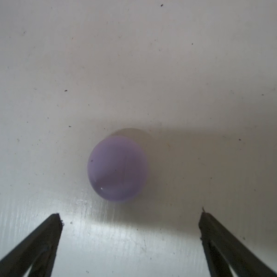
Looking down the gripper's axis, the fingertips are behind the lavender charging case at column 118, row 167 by 5.0 cm.
